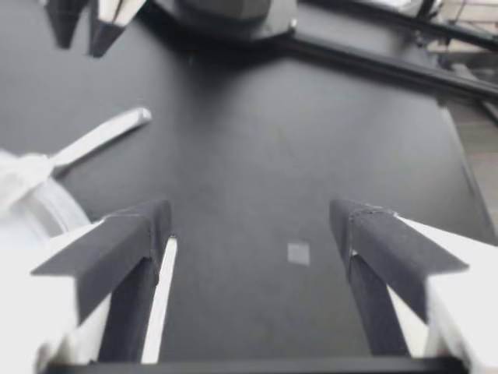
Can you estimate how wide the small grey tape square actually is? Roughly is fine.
2 centimeters

